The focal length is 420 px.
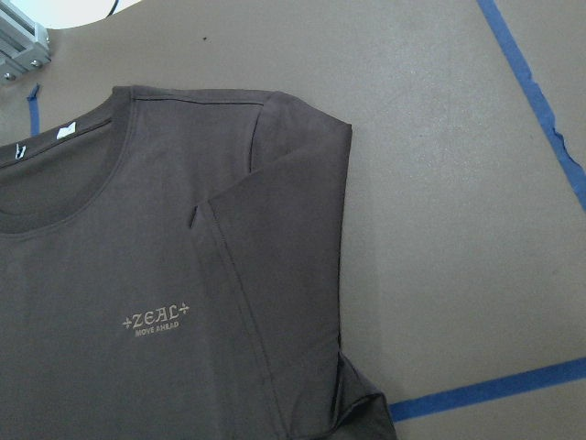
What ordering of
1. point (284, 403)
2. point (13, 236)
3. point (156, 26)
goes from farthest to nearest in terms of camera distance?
point (156, 26) → point (13, 236) → point (284, 403)

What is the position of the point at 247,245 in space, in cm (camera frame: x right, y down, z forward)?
(-3.3, 1.9, 30.1)

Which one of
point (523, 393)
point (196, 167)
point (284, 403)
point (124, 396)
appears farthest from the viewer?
point (196, 167)

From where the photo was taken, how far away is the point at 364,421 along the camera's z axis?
0.812 feet

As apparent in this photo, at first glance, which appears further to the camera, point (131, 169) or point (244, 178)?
point (131, 169)

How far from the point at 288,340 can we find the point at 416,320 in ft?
0.266

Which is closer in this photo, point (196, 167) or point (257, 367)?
point (257, 367)

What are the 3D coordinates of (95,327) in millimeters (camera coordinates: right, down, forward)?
(-150, 82, 320)

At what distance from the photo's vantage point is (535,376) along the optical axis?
0.232 metres

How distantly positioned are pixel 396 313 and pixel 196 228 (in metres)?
0.156

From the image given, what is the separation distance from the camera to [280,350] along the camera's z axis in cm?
27.3

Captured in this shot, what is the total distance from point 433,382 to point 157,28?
373mm

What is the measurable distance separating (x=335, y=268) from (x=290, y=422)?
9.8 cm

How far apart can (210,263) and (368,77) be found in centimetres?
18.1

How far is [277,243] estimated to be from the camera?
0.294m

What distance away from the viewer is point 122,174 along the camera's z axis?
35.5cm

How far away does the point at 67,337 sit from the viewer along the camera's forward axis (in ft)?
1.063

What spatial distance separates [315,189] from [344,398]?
5.36 inches

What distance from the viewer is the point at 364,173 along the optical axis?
0.295m

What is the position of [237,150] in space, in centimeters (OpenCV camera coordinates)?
(-4.4, -5.2, 32.7)

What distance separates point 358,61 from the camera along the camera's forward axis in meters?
0.322

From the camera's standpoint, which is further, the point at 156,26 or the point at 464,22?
the point at 156,26

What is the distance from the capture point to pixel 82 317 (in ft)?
1.067
